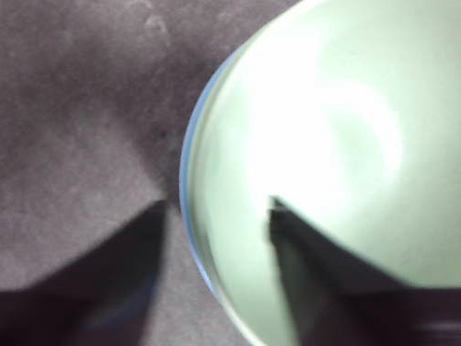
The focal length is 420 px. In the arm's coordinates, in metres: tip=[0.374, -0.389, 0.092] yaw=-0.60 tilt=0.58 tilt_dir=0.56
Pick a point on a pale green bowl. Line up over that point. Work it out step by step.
Pale green bowl: at (360, 110)
Spot straight below the gripper: (203, 208)
Gap right in the image ≈ 0.082 m
Gap up in the image ≈ 0.044 m
Image right, in the arm's axes = (cos(yaw), sin(yaw)) = (cos(-0.60), sin(-0.60)) = (0.825, -0.565)
Image up, in the arm's axes = (-sin(yaw), cos(yaw)) = (0.565, 0.825)
Move = gap right × image right + gap up × image up = 0.082 × (0.825, -0.565) + 0.044 × (0.565, 0.825) = (0.093, -0.010) m
New position = tip + move = (0.374, -0.389) + (0.093, -0.010) = (0.467, -0.399) m
Length of the move = √(0.093² + (-0.010)²) = 0.094 m
Lined up before the move (within 0.02 m)? 0.094 ≥ 0.02, so no
